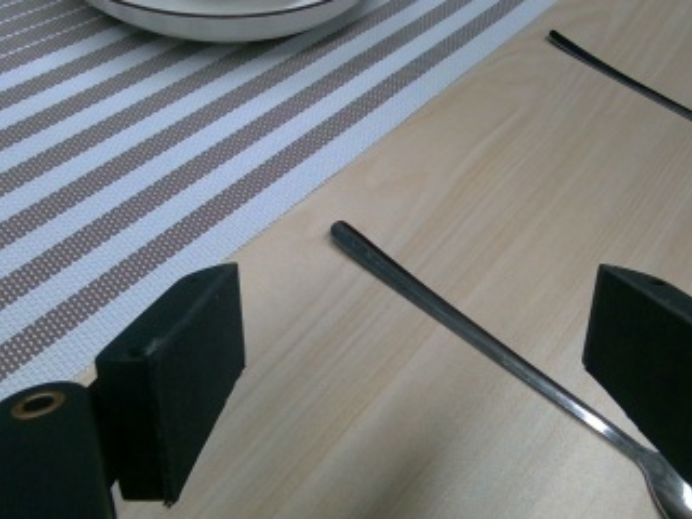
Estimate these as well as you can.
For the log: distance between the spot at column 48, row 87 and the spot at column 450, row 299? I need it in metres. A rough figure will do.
Roughly 0.21 m.

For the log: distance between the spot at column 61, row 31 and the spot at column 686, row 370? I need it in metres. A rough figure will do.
Roughly 0.30 m.

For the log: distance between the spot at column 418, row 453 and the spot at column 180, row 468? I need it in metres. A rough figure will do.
Roughly 0.09 m.

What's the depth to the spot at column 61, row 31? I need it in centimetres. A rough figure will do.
Depth: 25 cm.

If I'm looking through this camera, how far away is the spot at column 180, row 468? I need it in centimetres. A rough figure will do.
7 cm.

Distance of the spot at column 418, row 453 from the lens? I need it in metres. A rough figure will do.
Roughly 0.14 m from the viewpoint.

